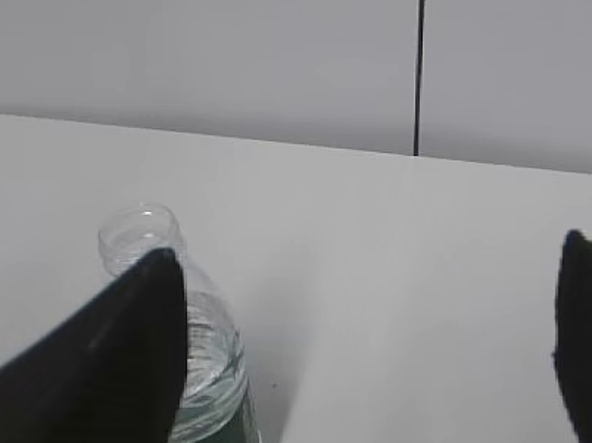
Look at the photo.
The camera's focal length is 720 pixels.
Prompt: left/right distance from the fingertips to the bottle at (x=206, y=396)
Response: Left 66 mm.

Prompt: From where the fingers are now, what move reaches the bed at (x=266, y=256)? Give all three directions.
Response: Bed not found.

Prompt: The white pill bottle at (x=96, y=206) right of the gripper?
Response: White pill bottle not visible.

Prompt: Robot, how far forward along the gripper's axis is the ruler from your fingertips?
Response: Not in frame.

